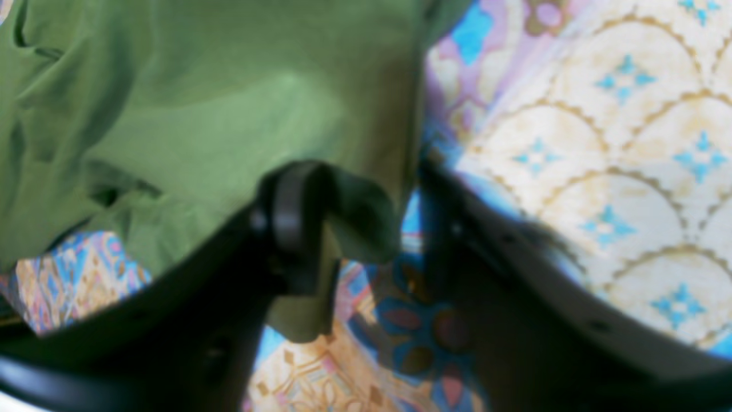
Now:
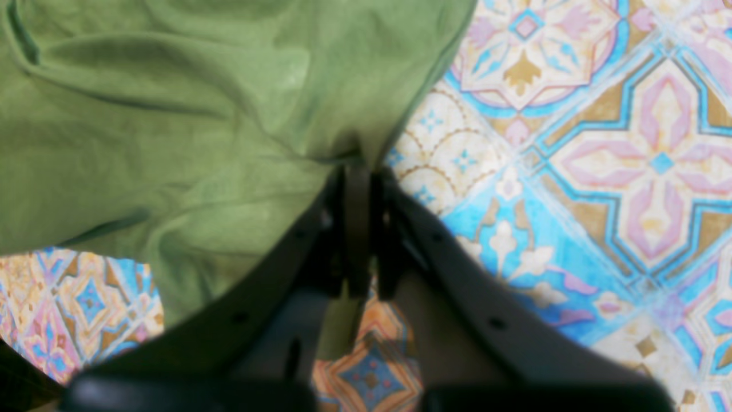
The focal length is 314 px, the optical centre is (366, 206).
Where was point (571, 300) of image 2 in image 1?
out of view
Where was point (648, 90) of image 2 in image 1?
out of view
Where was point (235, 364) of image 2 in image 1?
on the gripper
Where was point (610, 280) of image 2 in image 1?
out of view
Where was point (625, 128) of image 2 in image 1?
out of view
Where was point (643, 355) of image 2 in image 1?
out of view
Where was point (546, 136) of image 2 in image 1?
out of view
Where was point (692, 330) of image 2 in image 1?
out of view
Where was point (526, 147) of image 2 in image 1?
out of view
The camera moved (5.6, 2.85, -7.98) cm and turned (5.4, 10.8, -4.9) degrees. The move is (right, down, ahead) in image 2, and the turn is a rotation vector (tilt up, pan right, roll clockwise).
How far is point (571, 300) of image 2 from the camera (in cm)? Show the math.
Same point in image 1: out of view, so can't triangulate
Depth by eye ~ 15.0 cm
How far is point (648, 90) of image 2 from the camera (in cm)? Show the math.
Same point in image 1: out of view, so can't triangulate
Depth by eye ~ 13.8 cm
